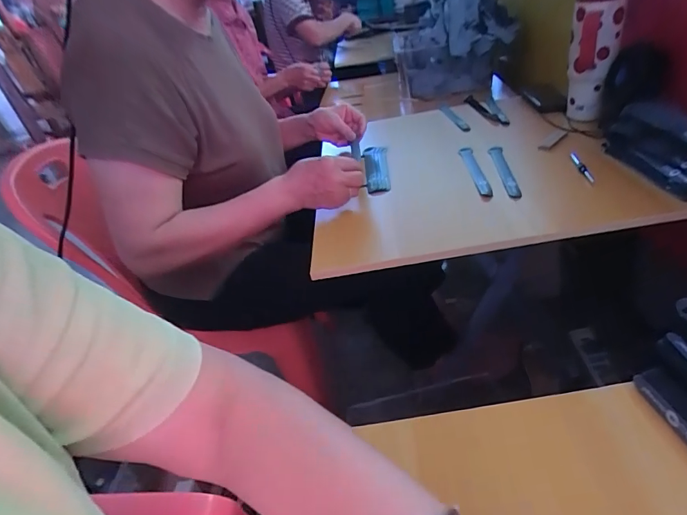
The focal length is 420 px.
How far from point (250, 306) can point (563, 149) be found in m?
0.667

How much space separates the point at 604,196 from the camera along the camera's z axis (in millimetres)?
585

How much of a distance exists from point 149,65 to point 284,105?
1496 millimetres

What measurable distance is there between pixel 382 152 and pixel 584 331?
710 mm

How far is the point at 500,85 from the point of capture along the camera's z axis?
6.311ft

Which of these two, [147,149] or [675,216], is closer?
[675,216]

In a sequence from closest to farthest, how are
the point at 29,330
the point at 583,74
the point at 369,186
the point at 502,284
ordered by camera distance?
the point at 29,330
the point at 369,186
the point at 502,284
the point at 583,74

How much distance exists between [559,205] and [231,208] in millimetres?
500

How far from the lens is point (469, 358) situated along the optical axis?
0.864 meters

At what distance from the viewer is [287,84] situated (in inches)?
75.04

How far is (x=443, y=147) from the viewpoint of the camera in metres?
1.117

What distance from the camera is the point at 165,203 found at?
0.626m

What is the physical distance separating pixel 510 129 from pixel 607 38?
11.43 inches

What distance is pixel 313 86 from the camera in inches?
75.52

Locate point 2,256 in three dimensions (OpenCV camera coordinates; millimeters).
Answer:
(-160, 0, 216)

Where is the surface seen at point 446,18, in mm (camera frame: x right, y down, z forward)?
(499, -1143, 1976)

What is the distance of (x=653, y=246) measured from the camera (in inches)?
40.56

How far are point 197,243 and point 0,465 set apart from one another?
45.2cm

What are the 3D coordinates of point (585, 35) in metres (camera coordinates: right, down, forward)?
(0.545, -0.498, 0.896)

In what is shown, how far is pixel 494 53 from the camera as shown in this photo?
151.9 centimetres

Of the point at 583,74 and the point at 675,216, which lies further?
the point at 583,74

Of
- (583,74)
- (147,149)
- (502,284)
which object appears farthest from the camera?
(583,74)

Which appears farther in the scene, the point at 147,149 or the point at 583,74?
the point at 583,74
